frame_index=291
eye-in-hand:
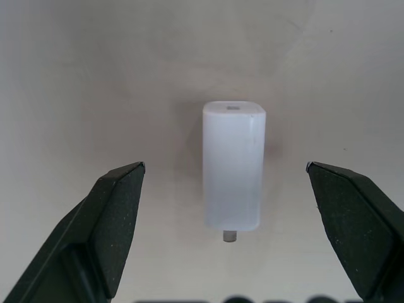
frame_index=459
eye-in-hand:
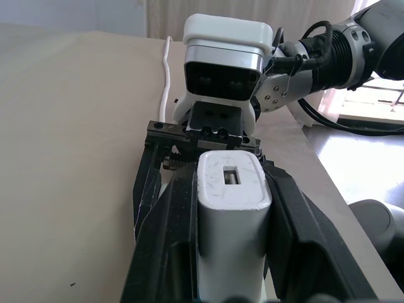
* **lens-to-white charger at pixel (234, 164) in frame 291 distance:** 9 cm
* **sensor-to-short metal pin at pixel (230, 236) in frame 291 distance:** 12 cm
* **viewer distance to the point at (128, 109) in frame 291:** 12 cm
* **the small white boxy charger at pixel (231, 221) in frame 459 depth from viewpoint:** 7 cm
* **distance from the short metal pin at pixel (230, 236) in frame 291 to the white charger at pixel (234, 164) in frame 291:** 4 cm
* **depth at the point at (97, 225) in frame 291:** 6 cm
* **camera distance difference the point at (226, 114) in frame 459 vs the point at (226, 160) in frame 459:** 7 cm
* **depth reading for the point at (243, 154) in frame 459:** 9 cm
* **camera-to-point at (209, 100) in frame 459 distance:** 16 cm
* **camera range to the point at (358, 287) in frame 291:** 7 cm
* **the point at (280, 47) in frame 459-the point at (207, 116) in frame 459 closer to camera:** the point at (207, 116) in frame 459
